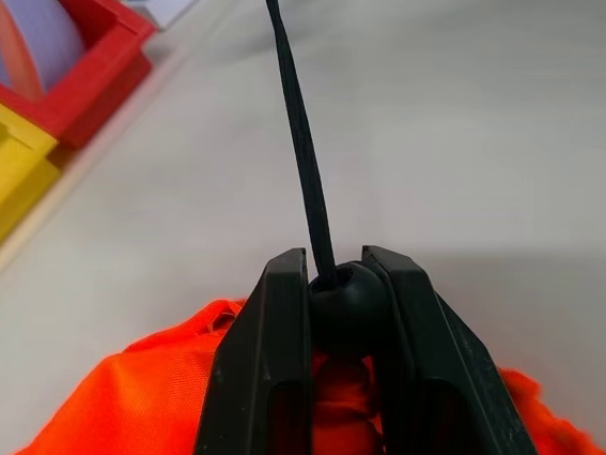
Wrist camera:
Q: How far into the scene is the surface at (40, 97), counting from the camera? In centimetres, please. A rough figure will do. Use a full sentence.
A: The camera is separated from the surface at (40, 97) by 32 cm.
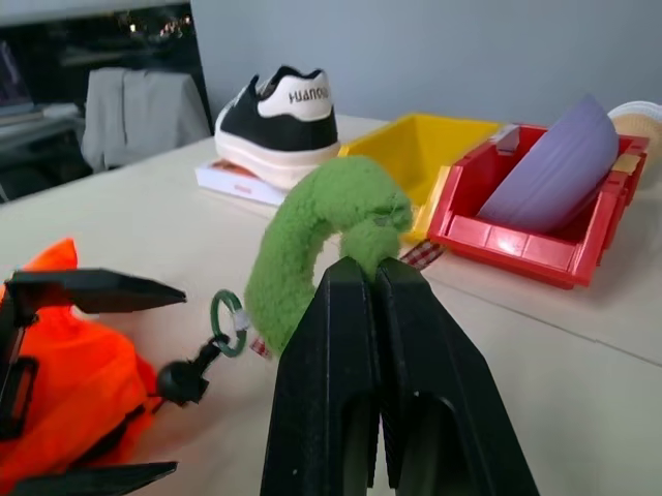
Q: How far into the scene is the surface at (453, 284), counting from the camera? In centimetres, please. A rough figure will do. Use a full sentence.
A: The camera is separated from the surface at (453, 284) by 32 cm.
